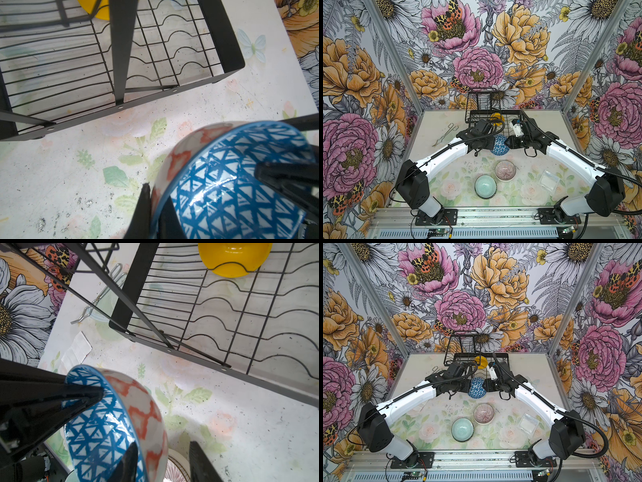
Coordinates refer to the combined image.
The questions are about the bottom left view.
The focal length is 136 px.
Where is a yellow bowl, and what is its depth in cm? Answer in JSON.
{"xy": [234, 257], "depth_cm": 24.8}
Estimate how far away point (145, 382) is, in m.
0.317
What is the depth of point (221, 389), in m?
0.250
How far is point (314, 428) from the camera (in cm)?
19.3
